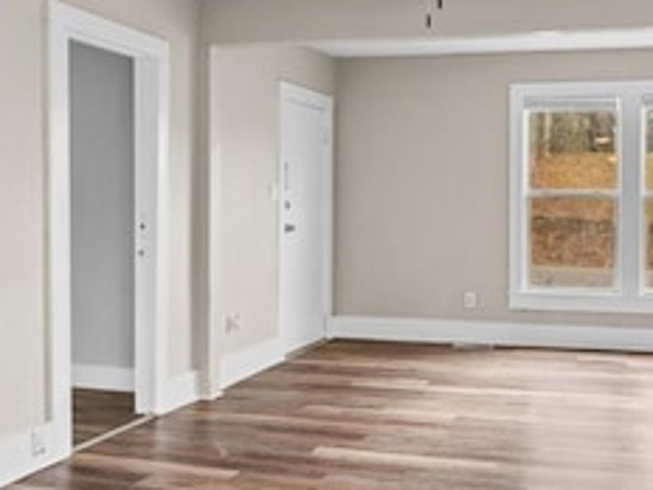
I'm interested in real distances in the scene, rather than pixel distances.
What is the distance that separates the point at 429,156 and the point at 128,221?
274 cm

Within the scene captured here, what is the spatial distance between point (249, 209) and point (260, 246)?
317 mm

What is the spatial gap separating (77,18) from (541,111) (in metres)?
3.94

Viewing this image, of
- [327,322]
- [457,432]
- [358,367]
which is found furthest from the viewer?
[327,322]

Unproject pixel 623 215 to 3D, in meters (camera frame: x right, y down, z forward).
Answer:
(2.40, -0.24, 6.64)

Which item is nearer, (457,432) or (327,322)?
(457,432)

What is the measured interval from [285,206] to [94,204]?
1.56 meters

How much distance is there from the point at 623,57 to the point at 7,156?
4.63m

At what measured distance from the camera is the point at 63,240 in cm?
416

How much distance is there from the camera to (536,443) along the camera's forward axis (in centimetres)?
424

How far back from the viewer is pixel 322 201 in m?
7.30

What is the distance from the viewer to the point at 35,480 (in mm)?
3948

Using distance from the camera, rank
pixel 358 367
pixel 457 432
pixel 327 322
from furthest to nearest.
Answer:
pixel 327 322
pixel 358 367
pixel 457 432

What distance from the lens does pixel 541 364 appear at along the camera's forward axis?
241 inches

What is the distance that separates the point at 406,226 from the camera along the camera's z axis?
23.8 ft

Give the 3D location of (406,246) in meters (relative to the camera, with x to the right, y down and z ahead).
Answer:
(0.71, 0.00, 7.26)

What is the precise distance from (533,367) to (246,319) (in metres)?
2.05

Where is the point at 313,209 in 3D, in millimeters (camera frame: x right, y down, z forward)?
(-69, -300, 7174)

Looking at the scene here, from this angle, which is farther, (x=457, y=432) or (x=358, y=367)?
(x=358, y=367)

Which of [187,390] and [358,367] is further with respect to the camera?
[358,367]

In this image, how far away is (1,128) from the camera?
382 cm

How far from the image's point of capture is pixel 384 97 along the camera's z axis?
7239mm

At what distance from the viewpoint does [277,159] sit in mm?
6420
